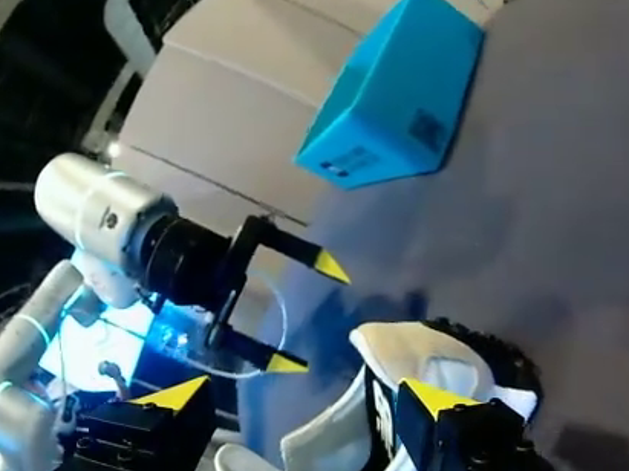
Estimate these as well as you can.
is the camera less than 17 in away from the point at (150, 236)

yes

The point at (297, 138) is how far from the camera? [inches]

about 72.0 in

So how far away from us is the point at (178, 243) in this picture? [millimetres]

about 248 mm

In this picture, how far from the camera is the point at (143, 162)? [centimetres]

about 179.4 cm

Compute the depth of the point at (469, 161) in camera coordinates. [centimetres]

about 34.4 cm

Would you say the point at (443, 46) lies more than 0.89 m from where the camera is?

no

